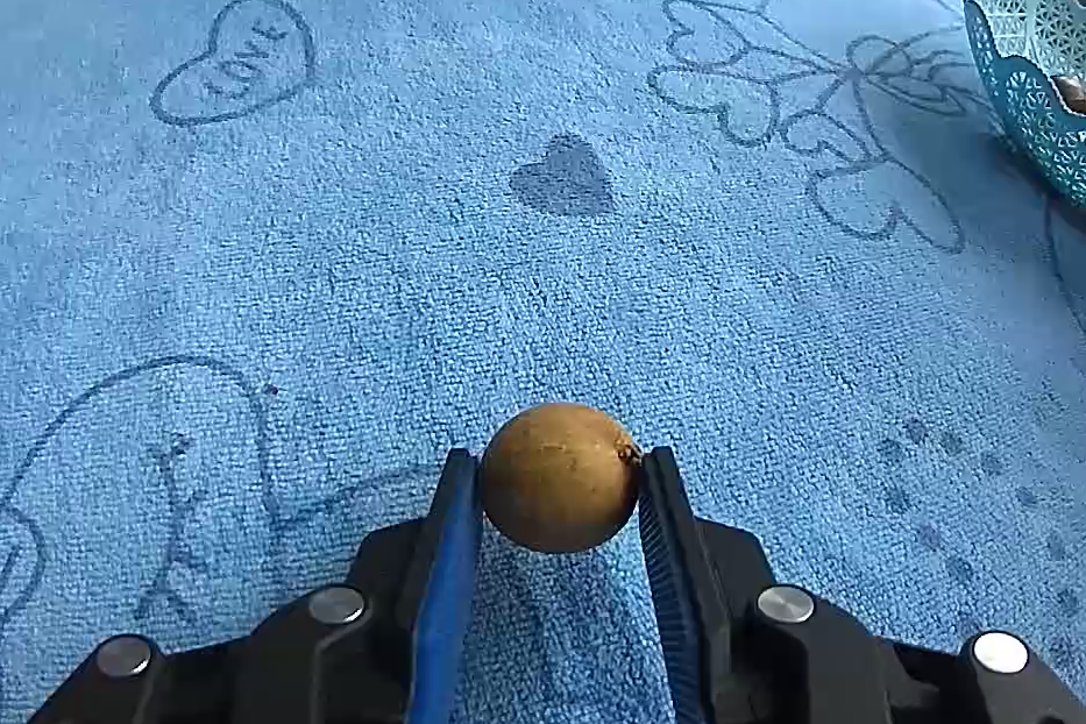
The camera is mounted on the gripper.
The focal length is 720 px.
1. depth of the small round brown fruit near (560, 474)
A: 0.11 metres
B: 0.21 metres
A
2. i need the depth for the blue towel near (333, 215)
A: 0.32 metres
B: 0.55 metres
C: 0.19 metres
C
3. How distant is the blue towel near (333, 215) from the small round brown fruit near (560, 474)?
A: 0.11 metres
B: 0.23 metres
A
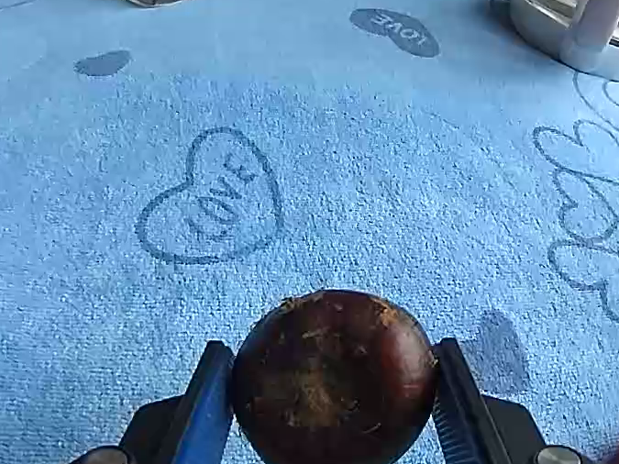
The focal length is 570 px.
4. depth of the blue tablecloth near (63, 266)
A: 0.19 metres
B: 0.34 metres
A
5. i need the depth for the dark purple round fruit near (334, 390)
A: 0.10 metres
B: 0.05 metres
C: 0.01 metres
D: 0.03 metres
A
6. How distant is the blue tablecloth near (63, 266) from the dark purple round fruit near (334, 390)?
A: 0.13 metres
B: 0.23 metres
A
